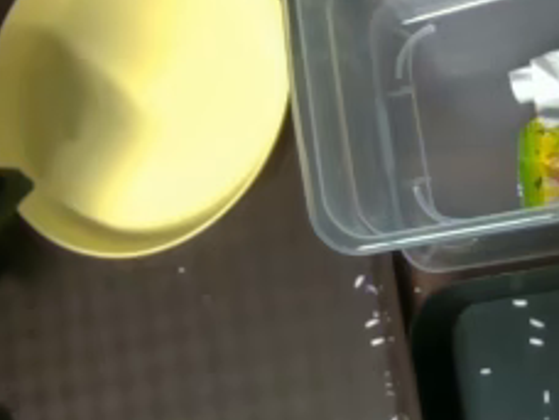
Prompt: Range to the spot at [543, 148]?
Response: Its depth is about 33.7 centimeters.

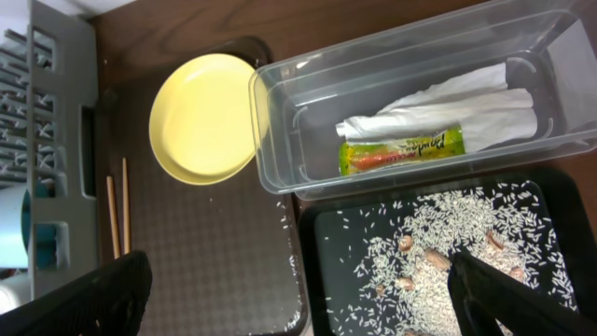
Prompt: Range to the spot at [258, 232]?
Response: Its depth is about 39.2 centimeters.

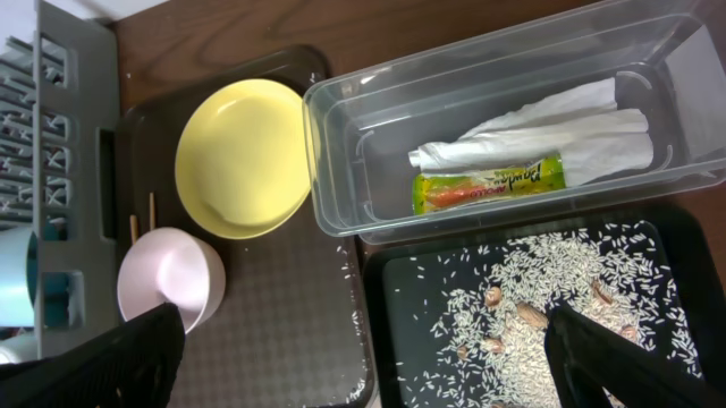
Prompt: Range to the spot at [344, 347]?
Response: Its depth is about 37.3 centimeters.

